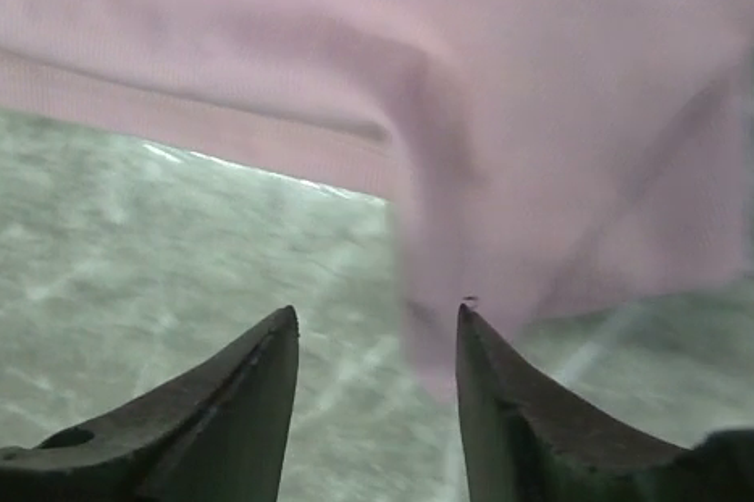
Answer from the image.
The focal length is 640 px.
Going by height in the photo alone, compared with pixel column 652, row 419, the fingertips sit higher.
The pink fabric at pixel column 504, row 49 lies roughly 83 mm from the fingertips.
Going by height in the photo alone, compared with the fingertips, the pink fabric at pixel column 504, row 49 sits higher.
